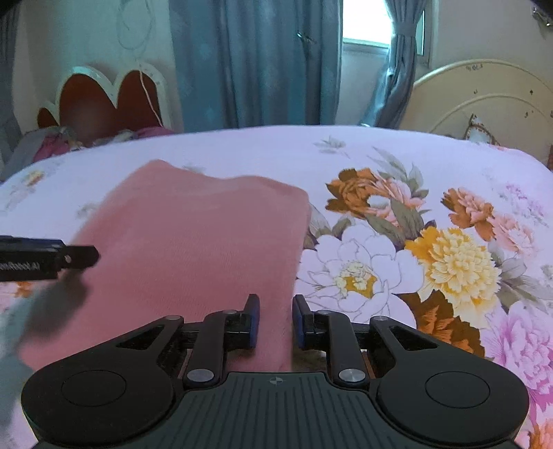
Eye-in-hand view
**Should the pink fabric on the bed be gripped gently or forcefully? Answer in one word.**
Gently

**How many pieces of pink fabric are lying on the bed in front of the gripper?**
There is one piece of pink fabric.

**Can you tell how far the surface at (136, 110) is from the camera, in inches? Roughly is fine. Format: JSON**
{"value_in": 50}

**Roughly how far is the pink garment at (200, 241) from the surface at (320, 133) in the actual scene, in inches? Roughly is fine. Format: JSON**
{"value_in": 14}

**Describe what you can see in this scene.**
A piece of pink fabric lies on a bed covered with a white sheet printed with large colourful flowers. Black gripper parts are visible along the bottom and left edges of the view. Behind the bed there are curtains and a bright window.

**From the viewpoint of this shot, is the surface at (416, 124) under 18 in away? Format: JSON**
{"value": false}

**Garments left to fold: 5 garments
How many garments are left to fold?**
There are 5 garments left to fold.

